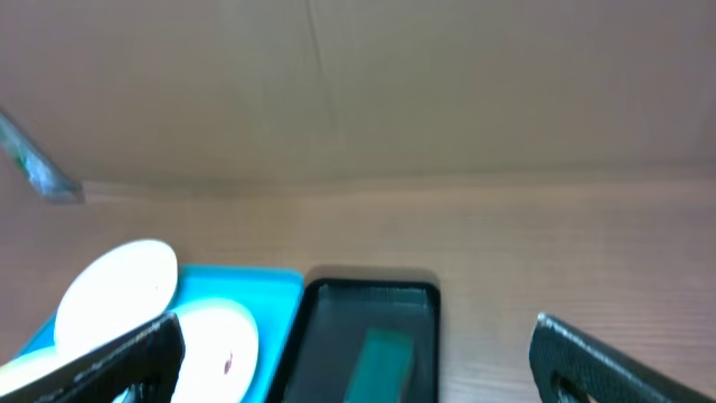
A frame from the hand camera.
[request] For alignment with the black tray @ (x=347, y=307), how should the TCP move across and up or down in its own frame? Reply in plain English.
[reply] It's 13mm left and 284mm down in the gripper's frame.
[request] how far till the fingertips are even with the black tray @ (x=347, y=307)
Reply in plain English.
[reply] Close to 337mm.
